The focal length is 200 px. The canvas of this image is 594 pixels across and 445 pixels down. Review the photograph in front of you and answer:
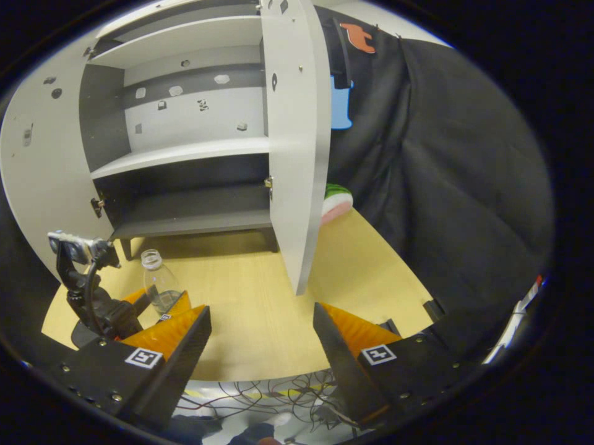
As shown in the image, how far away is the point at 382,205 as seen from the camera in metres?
1.059

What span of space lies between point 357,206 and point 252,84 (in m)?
0.806

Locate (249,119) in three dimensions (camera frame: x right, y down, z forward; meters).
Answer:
(-0.141, -0.394, 0.565)

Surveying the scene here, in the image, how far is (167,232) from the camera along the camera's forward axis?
43.8 centimetres

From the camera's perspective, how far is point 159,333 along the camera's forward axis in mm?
78

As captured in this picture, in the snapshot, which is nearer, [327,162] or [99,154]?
[327,162]

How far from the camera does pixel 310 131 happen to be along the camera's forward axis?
0.168 meters

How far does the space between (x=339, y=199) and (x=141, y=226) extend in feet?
2.033

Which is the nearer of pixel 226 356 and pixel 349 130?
pixel 226 356

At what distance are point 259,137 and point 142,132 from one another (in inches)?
16.44

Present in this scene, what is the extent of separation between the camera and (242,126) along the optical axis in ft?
1.873

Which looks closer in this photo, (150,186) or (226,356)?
(226,356)

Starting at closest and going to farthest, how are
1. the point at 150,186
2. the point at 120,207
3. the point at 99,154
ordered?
the point at 99,154, the point at 120,207, the point at 150,186

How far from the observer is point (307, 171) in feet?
0.639

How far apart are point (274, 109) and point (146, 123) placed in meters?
0.503

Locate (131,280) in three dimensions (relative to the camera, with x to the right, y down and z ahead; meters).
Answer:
(-0.490, 0.202, 0.415)

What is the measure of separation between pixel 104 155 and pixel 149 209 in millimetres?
261

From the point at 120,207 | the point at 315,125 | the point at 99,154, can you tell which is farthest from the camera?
the point at 120,207

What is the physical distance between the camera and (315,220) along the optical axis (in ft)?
0.688

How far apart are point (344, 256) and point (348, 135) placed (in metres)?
0.566

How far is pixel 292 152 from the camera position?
23.6 centimetres

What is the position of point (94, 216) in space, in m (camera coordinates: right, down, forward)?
(-0.493, -0.024, 0.293)

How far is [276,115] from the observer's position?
0.289 metres
